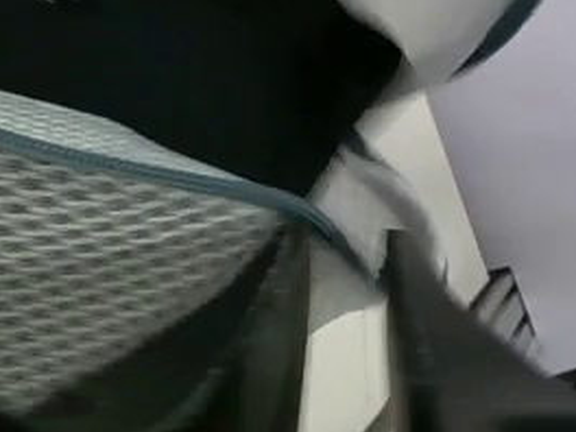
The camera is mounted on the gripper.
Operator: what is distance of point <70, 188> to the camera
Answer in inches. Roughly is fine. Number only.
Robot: 5
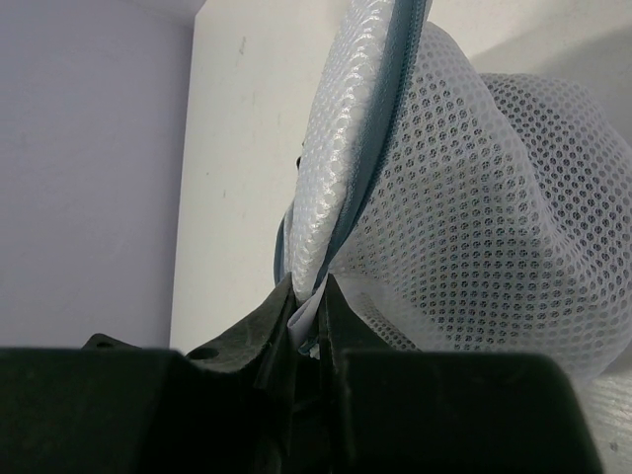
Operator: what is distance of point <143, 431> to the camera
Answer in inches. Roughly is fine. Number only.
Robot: 1
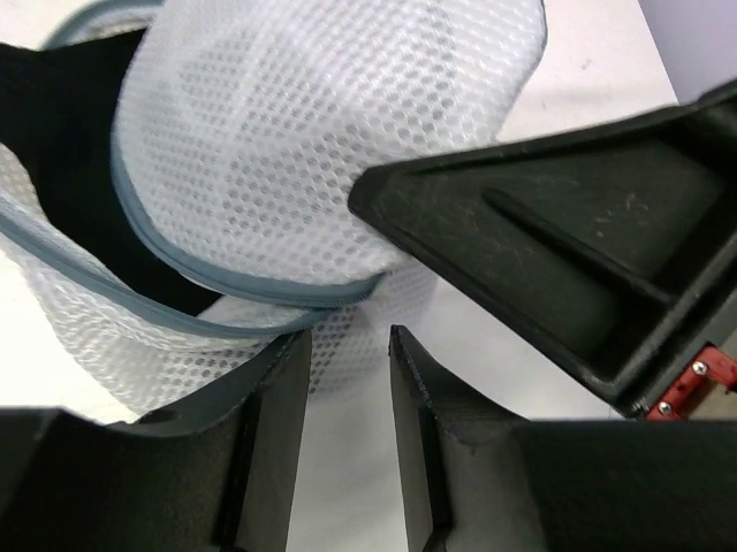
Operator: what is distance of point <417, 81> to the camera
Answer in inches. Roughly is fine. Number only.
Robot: 5
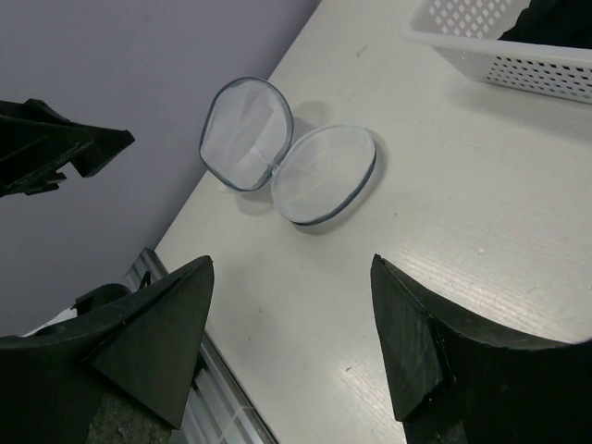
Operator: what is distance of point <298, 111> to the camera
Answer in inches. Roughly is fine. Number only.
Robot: 26
